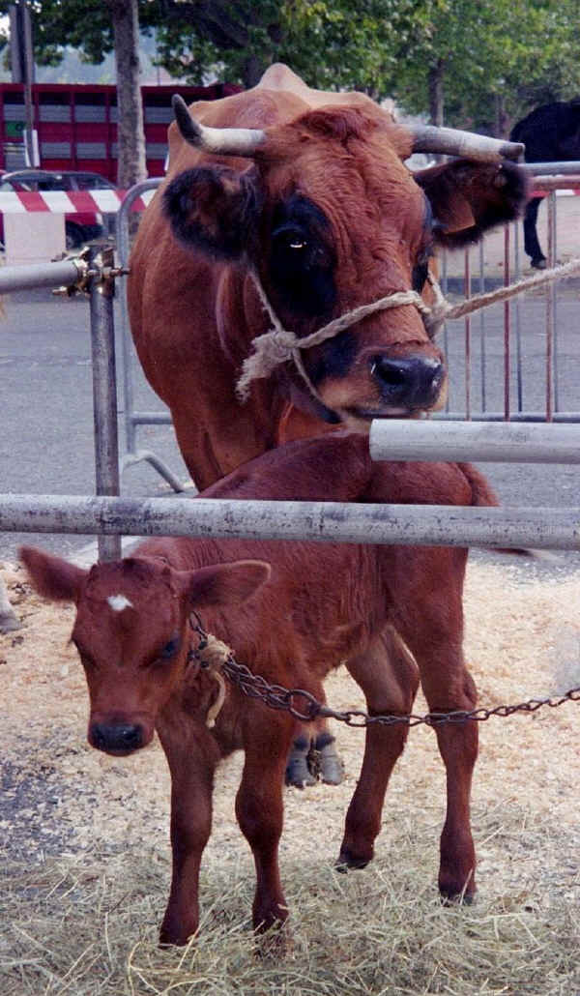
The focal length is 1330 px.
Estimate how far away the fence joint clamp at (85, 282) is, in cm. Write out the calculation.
Edge pixels: (52, 290), (128, 258)
Real size: about 24.6 cm
Size in pixels = sqrt((128 - 52)^2 + (290 - 258)^2) = 82 px
Depth = focal length * real size / size in pixels = 1330 * 24.6 / 82 = 399.0 cm
